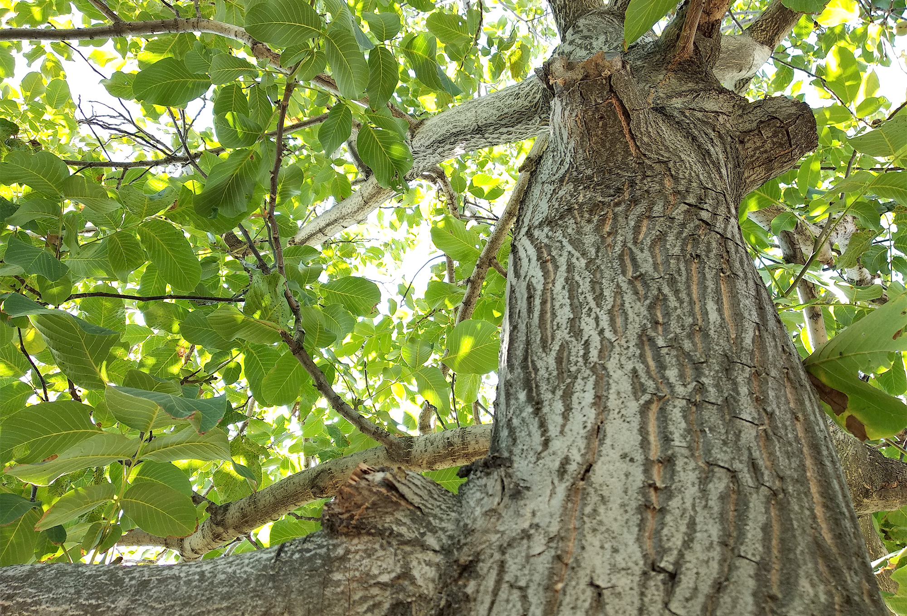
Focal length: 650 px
[request] Depth order question: does the surface at column 651, row 221 come after the knot on trunk at pixel column 390, row 505 going away from the camera?
[reply] yes
[request] What's the spatial distance between the green leaf at pixel column 168, row 406 and the knot on trunk at pixel column 390, row 505? Tell me briefly.
[reply] Estimated: 9.7 in.
[request] From the camera, how far is the green leaf at pixel column 168, row 406? Tell me briefly.
[reply] Maybe 25.8 in.
[request] Camera distance of the surface at column 617, row 430? Tell me briefly.
[reply] About 25.6 in.
[request] depth from camera for the surface at column 772, row 509
Tell me briefly.
[reply] It's 22.8 in away.
[request] What's the range from the camera to the surface at column 701, row 501? Tell me briefly.
[reply] Its depth is about 23.1 in.
